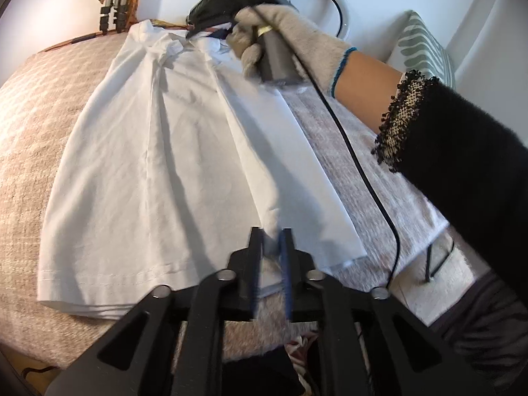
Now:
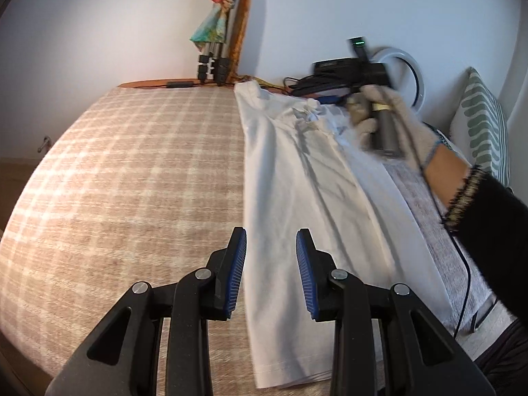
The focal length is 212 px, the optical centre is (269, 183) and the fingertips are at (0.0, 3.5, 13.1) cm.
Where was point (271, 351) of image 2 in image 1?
[46, 255]
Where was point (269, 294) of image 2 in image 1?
[66, 195]
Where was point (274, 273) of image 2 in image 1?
[78, 175]
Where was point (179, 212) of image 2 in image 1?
[35, 137]
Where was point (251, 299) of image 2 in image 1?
[50, 201]
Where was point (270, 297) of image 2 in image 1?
[66, 198]
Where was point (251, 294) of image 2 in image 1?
[51, 196]
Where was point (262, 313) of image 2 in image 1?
[53, 214]
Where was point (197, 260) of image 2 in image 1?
[34, 173]
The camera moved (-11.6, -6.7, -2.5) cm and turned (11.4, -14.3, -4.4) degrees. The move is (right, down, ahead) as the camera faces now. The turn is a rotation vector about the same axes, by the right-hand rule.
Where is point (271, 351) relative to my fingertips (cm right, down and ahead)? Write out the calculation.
Match in image 1: (46, 255)
Lens distortion: too large to triangulate
Depth by eye ≈ 12.0 cm
Right of the camera ≈ 0.1 cm
Down from the camera ≈ 12.5 cm
From the fingertips = (right, down, depth) − fingertips = (0.1, 12.5, 12.0) − (0.0, 3.5, 13.1) = (0.1, 9.0, -1.1) cm
Would the fingertips close on that exact spot? no
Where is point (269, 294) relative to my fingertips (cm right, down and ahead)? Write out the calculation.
Match in image 1: (66, 195)
Lens distortion: too large to triangulate
Depth by eye ≈ 15.2 cm
Right of the camera ≈ 0.0 cm
Down from the camera ≈ 8.9 cm
From the fingertips = (right, down, depth) − fingertips = (0.0, 8.9, 15.2) − (0.0, 3.5, 13.1) = (0.0, 5.4, 2.1) cm
Would the fingertips close on that exact spot? no
